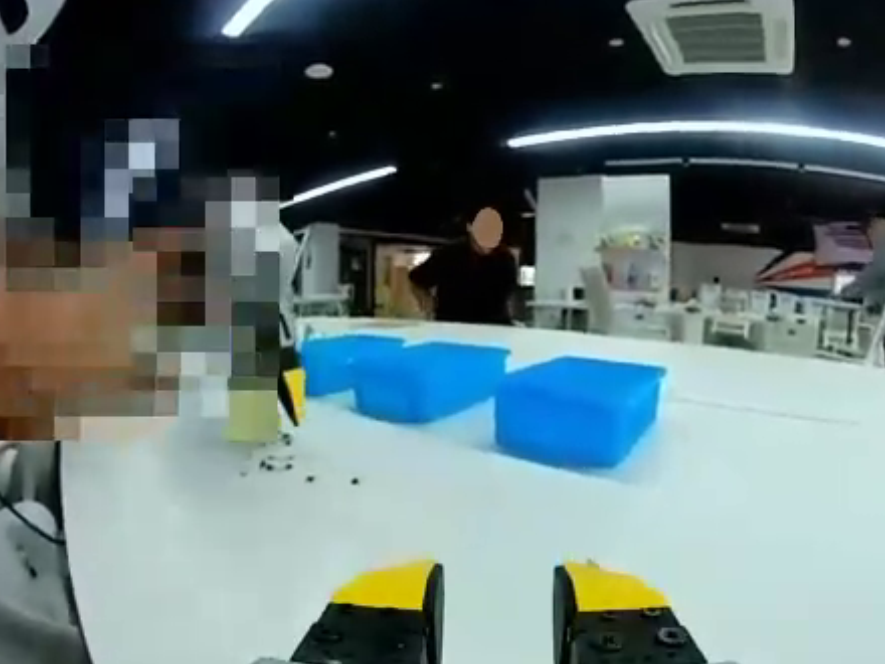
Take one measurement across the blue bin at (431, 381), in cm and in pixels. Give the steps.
Real size ≈ 17.4 cm
Edges: (356, 394), (503, 369)
Size in pixels = √((503 - 356)² + (394 - 369)²) = 149 px
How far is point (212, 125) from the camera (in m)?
2.873
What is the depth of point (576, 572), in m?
0.100
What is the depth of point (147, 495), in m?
0.212
